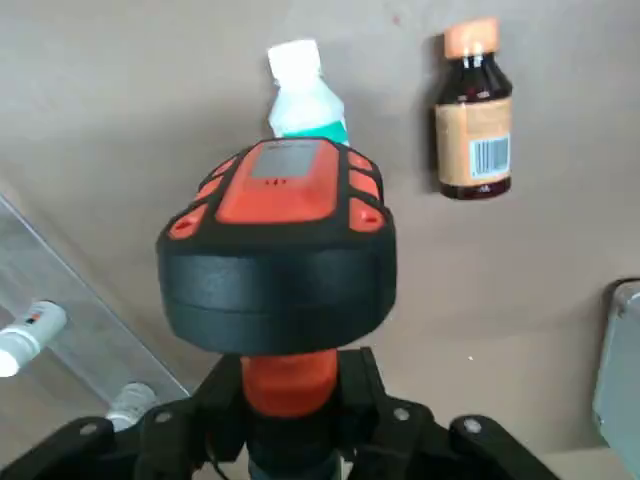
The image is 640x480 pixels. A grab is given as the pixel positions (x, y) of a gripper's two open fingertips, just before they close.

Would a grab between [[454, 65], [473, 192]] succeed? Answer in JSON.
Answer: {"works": false, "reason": "finger_hits_object"}

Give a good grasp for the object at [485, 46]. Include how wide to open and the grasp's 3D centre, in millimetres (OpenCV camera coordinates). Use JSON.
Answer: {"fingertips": [[414, 120], [513, 104]], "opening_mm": 63, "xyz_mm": [89, -84, 245]}

